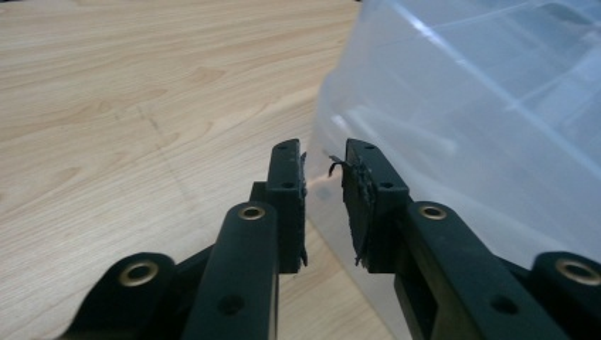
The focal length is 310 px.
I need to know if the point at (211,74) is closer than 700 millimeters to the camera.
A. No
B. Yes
B.

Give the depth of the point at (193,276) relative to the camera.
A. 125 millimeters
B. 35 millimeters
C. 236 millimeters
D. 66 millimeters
D.

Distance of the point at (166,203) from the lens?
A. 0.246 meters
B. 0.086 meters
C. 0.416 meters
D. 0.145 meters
A.

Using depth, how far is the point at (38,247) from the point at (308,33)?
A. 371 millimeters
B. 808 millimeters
A.

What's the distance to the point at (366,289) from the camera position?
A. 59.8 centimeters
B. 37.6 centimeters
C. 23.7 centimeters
C.

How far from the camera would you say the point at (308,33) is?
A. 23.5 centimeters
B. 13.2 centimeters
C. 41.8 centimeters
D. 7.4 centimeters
C.

